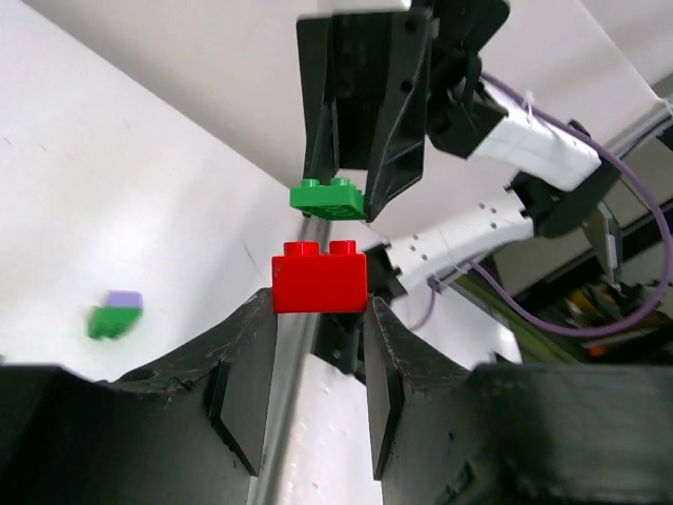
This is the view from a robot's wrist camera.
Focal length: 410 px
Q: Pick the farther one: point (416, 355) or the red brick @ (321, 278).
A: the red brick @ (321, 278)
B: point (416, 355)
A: A
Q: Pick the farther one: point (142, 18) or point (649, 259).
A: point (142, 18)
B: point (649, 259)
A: B
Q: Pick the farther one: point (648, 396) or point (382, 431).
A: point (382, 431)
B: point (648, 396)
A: A
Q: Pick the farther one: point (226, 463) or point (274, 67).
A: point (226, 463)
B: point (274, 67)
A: B
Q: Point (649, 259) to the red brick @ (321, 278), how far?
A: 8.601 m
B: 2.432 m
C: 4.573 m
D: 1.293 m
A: C
